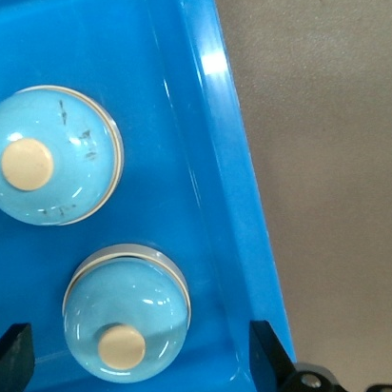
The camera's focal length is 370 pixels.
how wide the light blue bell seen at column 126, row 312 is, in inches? 2.2 inches
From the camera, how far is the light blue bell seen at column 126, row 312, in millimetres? 159 millimetres
